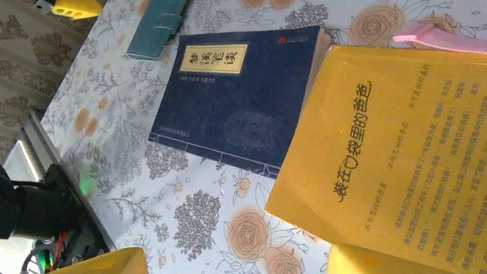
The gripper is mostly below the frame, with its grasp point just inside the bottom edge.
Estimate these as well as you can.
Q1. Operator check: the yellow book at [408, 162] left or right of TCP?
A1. right

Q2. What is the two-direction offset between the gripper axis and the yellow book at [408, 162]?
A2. 0.106 metres right, 0.026 metres down

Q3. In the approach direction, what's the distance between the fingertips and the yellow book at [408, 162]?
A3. 0.103 metres

